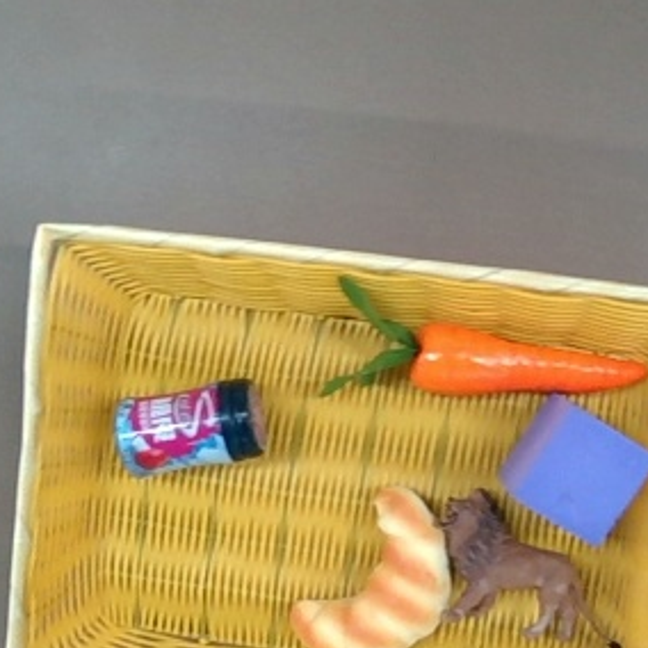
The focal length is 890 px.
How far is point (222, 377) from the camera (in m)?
0.544
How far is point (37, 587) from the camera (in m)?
0.521
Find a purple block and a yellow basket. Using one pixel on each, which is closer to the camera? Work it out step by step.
Purple block: pixel (571, 471), depth ≈ 49.1 cm
Yellow basket: pixel (156, 585), depth ≈ 56.6 cm
Depths: 49.1 < 56.6
Closer to the camera: purple block
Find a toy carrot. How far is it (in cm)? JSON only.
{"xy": [455, 359], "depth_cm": 51.1}
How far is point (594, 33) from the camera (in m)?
0.525
